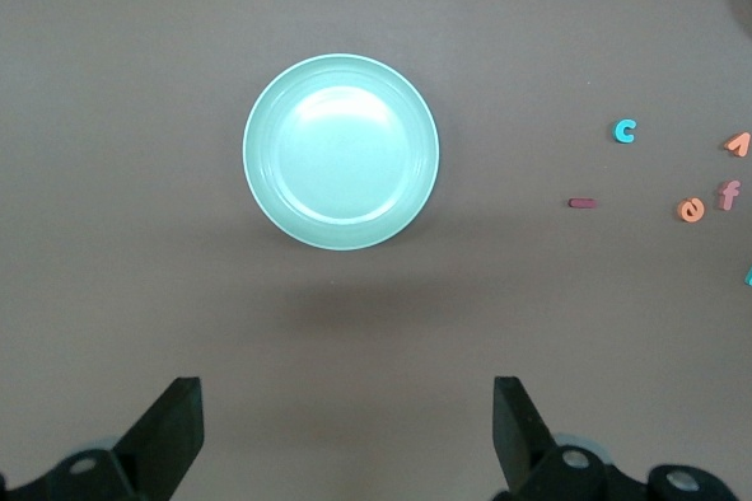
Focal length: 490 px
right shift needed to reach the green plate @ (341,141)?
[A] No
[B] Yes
A
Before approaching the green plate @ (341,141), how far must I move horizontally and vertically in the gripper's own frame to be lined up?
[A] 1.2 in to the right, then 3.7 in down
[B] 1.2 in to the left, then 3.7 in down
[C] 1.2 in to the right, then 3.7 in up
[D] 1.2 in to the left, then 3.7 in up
D
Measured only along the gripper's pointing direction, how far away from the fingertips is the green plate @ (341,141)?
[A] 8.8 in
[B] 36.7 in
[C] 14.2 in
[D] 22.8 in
C
